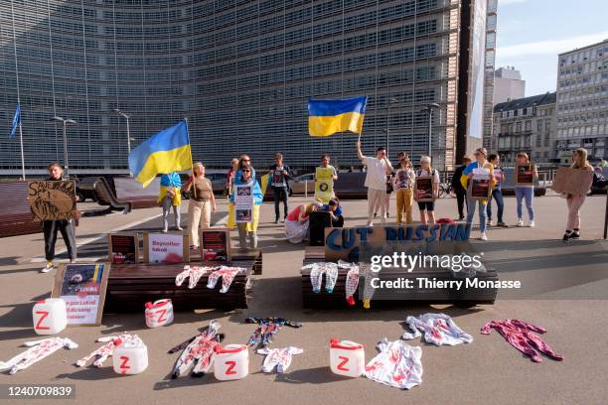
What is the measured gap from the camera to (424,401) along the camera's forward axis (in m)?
3.02

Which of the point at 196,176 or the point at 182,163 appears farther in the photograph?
the point at 196,176

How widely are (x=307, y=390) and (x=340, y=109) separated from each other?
274 inches

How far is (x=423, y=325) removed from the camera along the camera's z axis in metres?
4.31

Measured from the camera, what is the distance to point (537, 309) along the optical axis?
4.80 m

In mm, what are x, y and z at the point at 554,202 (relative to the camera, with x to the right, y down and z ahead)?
(10684, 21, 16484)

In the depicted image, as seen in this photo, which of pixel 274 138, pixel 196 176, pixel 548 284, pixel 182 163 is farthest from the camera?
pixel 274 138

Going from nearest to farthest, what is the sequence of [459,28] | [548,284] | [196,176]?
[548,284], [196,176], [459,28]

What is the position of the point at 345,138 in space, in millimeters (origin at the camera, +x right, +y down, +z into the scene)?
(4917, -7642, 46156)

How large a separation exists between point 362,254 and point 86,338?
3.41m

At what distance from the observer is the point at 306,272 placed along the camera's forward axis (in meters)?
4.80

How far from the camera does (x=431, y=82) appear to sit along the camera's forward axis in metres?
40.5

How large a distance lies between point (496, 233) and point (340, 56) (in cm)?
4133

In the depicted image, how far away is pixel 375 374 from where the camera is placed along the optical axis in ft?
11.1

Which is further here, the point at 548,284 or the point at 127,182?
the point at 127,182

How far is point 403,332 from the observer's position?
13.9 feet

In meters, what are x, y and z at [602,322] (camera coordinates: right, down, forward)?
(3.37, 1.35, 4.38)

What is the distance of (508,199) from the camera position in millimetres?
18547

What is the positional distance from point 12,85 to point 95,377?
218 ft

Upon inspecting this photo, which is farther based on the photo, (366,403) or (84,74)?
(84,74)

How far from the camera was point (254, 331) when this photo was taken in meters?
4.32

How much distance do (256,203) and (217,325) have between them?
3.51 metres

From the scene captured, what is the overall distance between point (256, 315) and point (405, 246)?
86.4 inches
